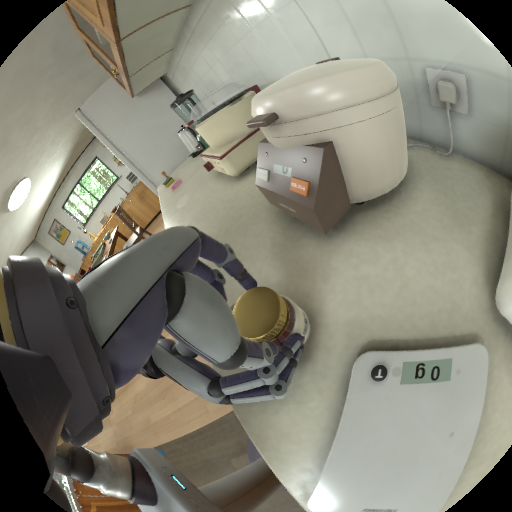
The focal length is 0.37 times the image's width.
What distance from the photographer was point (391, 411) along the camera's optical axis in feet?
0.36

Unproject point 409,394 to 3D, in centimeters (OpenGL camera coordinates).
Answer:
(15.0, -13.6, -10.9)

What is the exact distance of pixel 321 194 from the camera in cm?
22.2

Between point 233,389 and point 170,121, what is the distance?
163.6cm

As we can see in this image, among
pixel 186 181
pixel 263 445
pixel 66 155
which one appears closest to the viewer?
pixel 263 445

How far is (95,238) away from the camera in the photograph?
330.9cm

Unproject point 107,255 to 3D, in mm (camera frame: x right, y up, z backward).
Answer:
(-1769, 6, -1809)

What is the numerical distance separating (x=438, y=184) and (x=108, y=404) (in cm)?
43.7

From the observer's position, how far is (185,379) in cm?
15.1

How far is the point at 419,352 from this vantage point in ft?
0.41

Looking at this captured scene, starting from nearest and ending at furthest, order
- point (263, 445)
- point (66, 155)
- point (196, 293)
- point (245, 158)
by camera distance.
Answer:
point (196, 293) < point (263, 445) < point (245, 158) < point (66, 155)

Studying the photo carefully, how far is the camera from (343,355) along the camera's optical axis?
18.6 cm

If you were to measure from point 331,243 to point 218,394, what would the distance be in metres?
0.25

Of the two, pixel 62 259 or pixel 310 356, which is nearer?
pixel 310 356

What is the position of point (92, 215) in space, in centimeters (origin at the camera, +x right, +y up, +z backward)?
(-382.1, 94.6, -326.7)

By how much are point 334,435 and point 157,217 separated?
436.2cm

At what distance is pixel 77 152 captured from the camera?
2227mm

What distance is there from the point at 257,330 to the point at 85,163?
16.077ft

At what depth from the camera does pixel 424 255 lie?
18.5 cm

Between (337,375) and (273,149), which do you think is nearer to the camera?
(337,375)

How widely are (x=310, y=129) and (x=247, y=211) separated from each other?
0.879 ft

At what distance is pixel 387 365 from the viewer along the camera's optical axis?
0.14m

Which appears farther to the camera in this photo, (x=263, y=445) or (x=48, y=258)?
(x=48, y=258)
